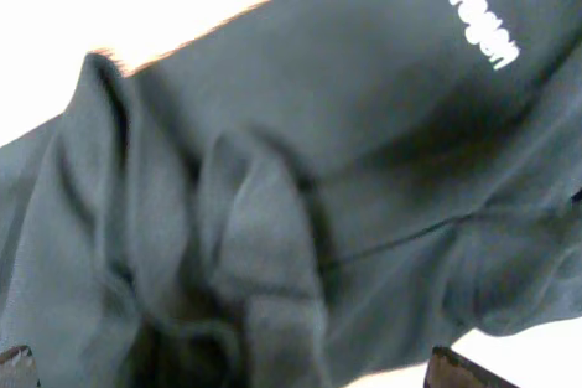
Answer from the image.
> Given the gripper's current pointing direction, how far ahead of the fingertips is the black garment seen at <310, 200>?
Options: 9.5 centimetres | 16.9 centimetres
9.5 centimetres
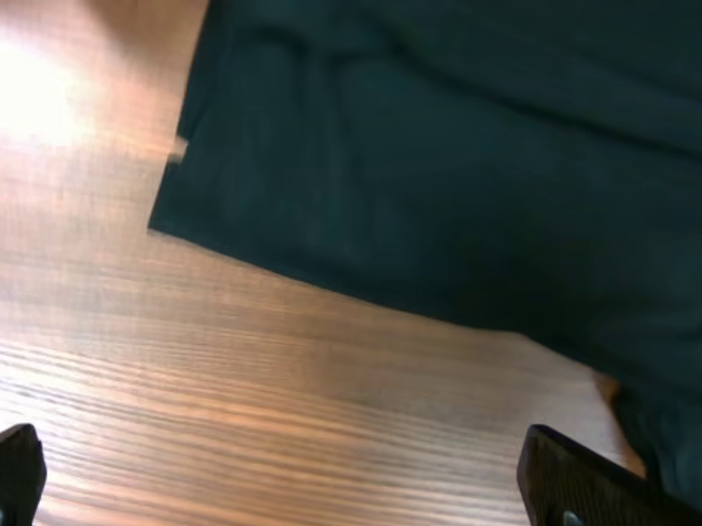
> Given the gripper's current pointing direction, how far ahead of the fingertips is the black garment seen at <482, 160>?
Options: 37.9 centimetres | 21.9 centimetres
21.9 centimetres
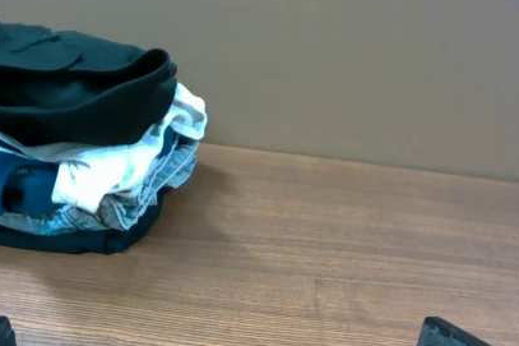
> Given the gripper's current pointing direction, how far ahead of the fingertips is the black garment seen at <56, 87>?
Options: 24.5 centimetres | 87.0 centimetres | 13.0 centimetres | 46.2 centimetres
24.5 centimetres
